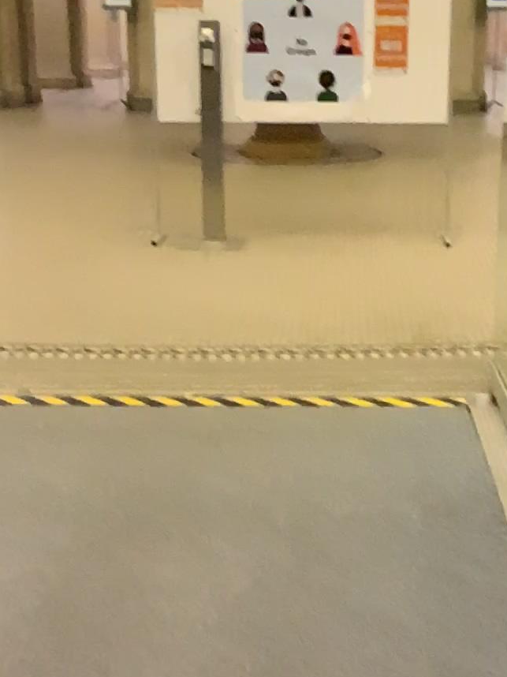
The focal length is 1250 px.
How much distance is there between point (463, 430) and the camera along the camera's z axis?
4.34m

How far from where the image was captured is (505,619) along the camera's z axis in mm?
2936

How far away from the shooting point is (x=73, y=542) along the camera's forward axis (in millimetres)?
3436

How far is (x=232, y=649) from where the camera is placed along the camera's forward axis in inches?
111

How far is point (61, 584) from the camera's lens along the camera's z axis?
10.4 ft

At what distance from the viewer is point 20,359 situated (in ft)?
16.5

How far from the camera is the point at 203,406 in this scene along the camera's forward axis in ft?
15.1

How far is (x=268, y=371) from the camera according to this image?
4.94m
